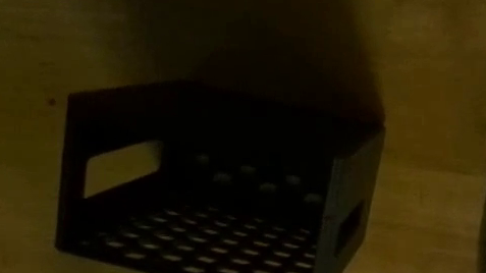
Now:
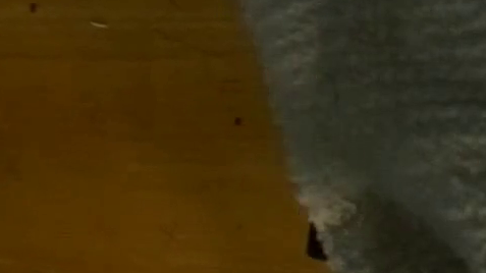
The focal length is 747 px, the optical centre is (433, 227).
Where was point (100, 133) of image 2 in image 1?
out of view
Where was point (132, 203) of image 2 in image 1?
out of view
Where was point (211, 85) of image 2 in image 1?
[27, 65]
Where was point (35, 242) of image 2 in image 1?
out of view
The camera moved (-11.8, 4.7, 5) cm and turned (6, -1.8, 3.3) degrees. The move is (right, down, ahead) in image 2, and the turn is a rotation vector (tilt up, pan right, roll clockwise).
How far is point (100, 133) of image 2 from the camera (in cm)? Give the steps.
Match in image 1: out of view, so can't triangulate
Depth ~ 46.3 cm
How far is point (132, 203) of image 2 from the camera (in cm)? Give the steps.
Match in image 1: out of view, so can't triangulate
Depth ~ 46.7 cm
